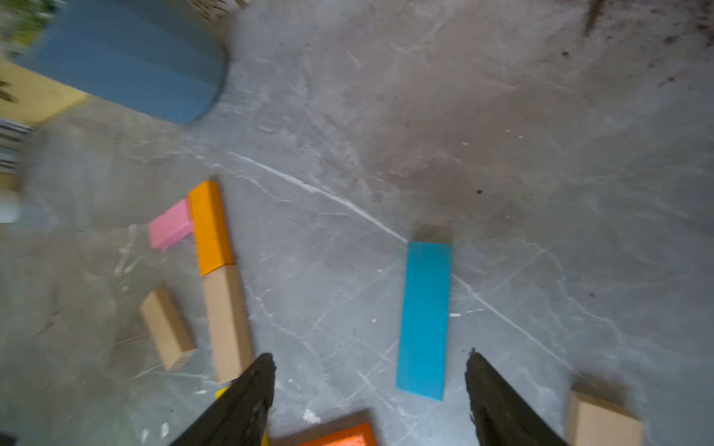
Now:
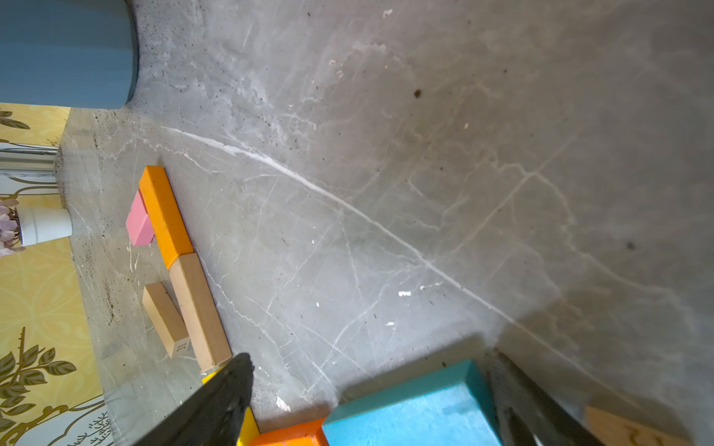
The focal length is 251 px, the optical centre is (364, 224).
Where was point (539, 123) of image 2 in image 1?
[548, 225]
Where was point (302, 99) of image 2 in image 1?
[390, 171]
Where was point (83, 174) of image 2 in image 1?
[76, 164]
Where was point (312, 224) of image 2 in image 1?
[382, 257]
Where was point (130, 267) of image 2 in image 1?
[116, 270]
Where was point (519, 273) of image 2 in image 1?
[534, 306]
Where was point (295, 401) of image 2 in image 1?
[329, 411]
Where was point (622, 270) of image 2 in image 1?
[589, 308]
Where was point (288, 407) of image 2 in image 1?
[318, 418]
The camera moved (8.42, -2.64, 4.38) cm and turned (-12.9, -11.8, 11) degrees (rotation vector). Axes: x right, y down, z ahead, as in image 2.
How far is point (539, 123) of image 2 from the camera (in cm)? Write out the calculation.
In image 1: (548, 225)
Lens distortion: small
Without the rotation = (548, 225) rotated by (12.9, 11.8, -11) degrees = (645, 111)
Disparity in x = 645 - 539 = 106 px
Pixels from centre = 645 - 364 = 281 px
Depth = (focal length * move right - pixels from centre * move ahead) / disparity = (251 * 8.42 - 281 * 4.38) / 106 = (2113.42 - 1230.78) / 106 = 882.64 / 106 = 8.3 cm
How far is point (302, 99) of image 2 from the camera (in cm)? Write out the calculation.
In image 1: (390, 171)
Lens distortion: small, but non-square pixels can throw off triangulation
Estimated depth ≈ 14.1 cm
